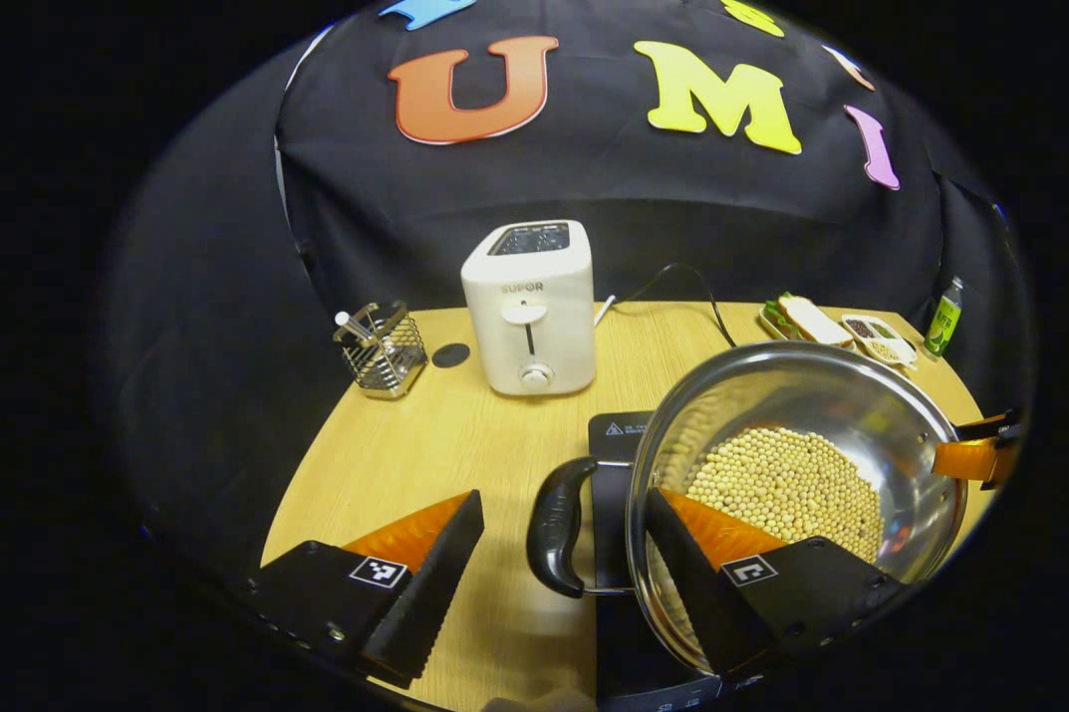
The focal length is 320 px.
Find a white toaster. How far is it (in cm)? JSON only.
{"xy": [527, 267], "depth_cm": 24.0}
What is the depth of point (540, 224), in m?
0.37
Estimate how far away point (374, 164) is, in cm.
36.1
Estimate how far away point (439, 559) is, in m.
0.08
